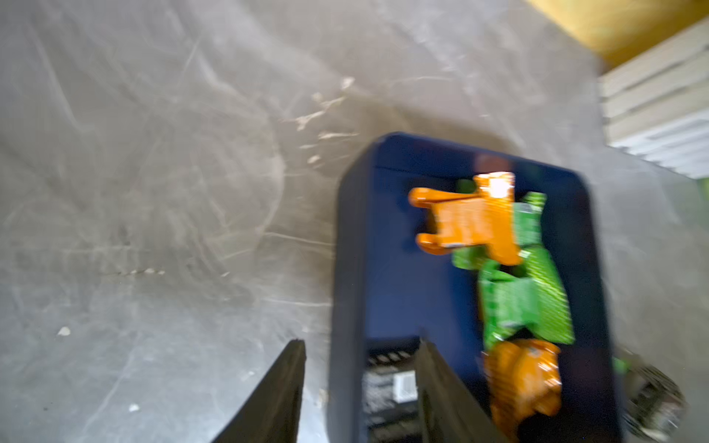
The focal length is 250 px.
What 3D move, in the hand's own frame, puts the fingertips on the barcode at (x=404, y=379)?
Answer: 0.031 m right, then 0.072 m down, then 0.035 m forward
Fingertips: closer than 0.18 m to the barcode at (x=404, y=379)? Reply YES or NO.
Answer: YES
